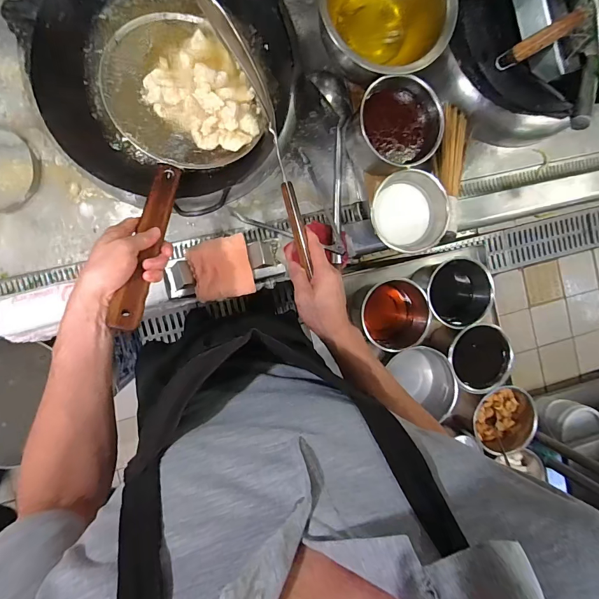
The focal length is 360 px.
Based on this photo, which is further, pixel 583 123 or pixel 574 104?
pixel 574 104

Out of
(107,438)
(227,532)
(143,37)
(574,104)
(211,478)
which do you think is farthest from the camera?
(574,104)

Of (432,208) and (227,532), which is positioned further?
(432,208)

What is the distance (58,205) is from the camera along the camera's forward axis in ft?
2.451

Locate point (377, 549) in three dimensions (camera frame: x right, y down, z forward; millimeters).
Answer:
(42, 134, 199)

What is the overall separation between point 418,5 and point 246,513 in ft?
2.848

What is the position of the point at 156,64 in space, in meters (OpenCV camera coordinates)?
(-0.267, -0.439, 0.645)

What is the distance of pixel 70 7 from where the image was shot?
583 millimetres

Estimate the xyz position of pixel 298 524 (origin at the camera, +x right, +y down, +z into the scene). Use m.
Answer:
(-0.001, 0.137, 0.225)

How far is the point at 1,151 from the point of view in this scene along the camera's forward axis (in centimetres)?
72.3

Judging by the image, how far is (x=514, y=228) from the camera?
1.680 meters

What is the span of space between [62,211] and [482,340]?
3.152 ft

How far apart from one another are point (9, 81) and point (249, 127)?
1.732ft

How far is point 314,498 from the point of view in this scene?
0.805ft

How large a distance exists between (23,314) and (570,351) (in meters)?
2.133

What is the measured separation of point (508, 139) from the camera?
88.8cm

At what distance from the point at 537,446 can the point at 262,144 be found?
4.348ft

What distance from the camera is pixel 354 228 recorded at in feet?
2.829

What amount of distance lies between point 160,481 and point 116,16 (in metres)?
0.780

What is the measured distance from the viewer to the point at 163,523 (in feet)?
0.809

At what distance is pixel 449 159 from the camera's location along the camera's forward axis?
80.4cm

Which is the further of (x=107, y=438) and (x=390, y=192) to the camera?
(x=390, y=192)

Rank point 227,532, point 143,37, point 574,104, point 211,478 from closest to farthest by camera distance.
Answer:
1. point 227,532
2. point 211,478
3. point 143,37
4. point 574,104
